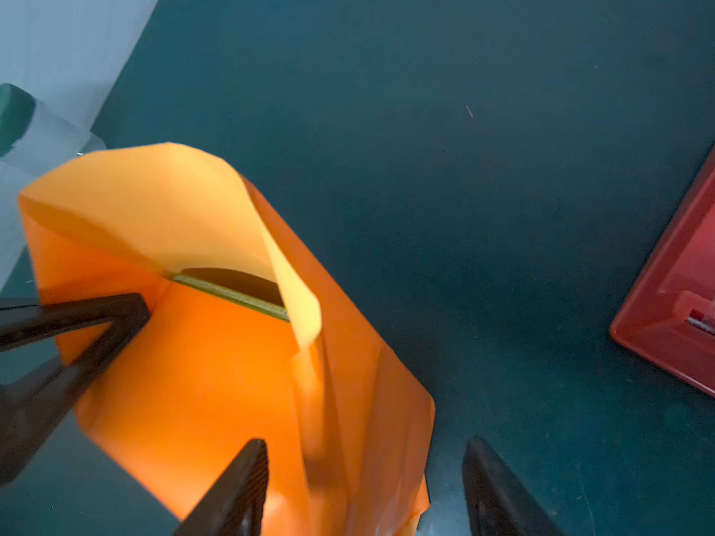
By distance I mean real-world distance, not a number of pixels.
<question>How far would I have to move to get from the spot at pixel [351, 11] to the spot at pixel [468, 383] in a straight line?</question>
<answer>~39.0 cm</answer>
<question>Pick the farther one: the spot at pixel [692, 256] or the spot at pixel [569, 330].</question>
<answer>Probably the spot at pixel [569, 330].</answer>
<question>What's the distance from my viewpoint to the spot at pixel [468, 383]?</question>
<answer>I'd estimate 22.9 cm.</answer>
<question>I want the depth gap: how far behind the spot at pixel [575, 13] is the spot at pixel [351, 11]?</question>
<answer>10.7 cm.</answer>
<question>Work out how far the spot at pixel [15, 64] is from the camera's viewpoint.</question>
<answer>Roughly 47.6 cm from the viewpoint.</answer>
